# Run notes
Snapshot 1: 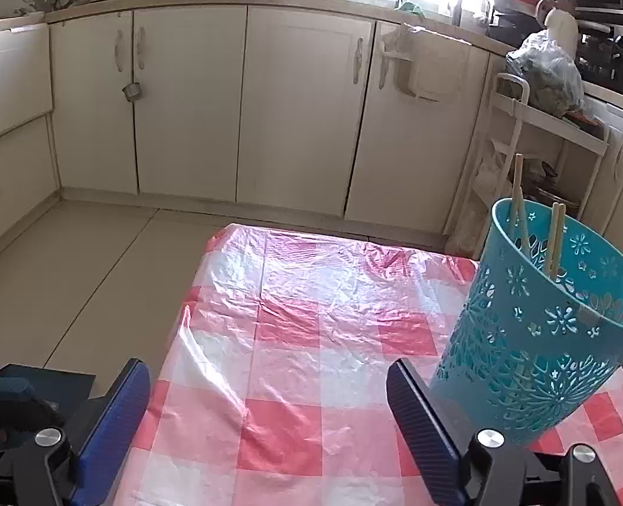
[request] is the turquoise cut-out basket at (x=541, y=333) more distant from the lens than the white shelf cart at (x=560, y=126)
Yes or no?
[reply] No
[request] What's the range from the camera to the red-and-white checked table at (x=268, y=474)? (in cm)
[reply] 19.5
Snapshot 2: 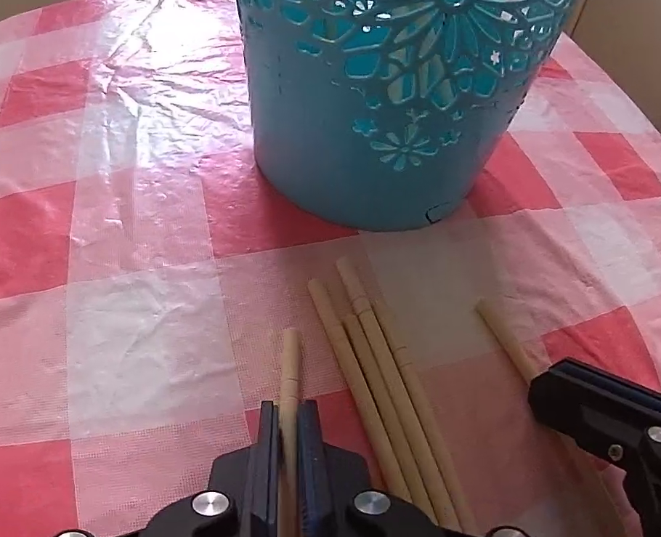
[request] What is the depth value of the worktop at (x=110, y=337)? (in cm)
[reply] 13.3
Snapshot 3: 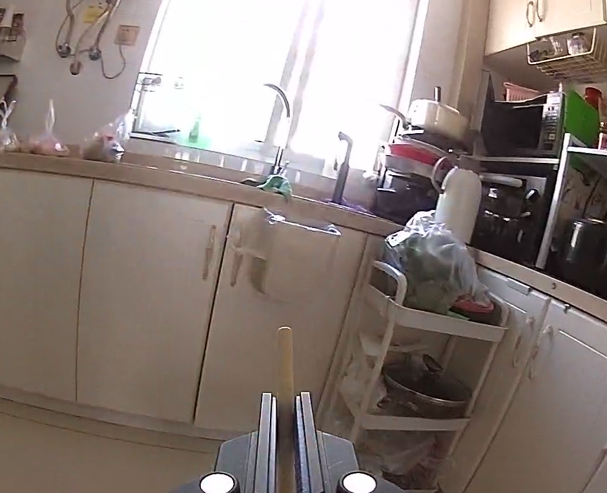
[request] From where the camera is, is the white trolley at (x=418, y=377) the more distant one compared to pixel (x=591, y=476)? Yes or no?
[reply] Yes
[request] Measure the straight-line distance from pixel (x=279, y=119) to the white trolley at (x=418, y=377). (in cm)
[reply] 110.1
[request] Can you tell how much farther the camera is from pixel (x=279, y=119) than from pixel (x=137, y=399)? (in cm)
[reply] 53.3
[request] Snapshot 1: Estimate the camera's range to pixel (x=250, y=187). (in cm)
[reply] 119.8
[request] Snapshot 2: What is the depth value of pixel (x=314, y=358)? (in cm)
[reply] 14.0
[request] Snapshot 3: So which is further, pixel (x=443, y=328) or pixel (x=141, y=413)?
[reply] pixel (x=141, y=413)
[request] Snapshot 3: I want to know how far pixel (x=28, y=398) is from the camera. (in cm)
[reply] 94.7
